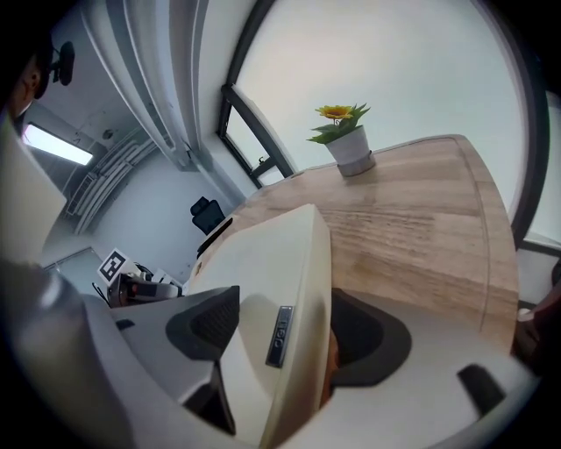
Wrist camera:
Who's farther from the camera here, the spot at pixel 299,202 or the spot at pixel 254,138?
the spot at pixel 254,138

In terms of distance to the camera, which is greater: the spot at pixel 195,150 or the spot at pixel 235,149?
the spot at pixel 195,150

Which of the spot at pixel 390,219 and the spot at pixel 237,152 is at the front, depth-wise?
the spot at pixel 390,219

